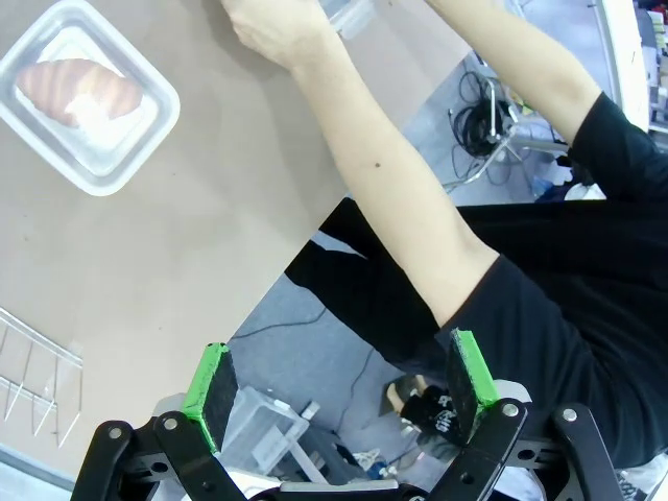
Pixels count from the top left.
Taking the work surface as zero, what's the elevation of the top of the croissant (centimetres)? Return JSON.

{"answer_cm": 4.8}

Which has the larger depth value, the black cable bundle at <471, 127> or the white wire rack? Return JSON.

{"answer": "black cable bundle"}

